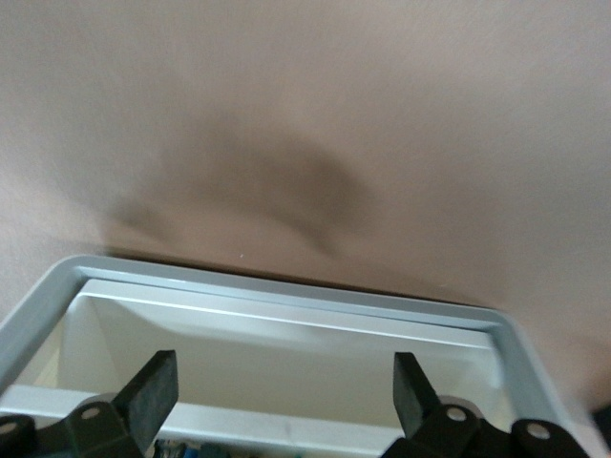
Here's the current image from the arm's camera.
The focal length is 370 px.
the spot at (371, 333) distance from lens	22.5 centimeters
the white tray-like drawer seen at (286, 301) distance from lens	22.6 centimeters
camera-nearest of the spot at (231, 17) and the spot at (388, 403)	the spot at (231, 17)
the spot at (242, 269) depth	23.9 centimeters
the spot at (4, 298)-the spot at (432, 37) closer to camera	the spot at (432, 37)
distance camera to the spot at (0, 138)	19.4 centimeters
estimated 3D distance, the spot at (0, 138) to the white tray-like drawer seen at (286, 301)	17.8 centimeters
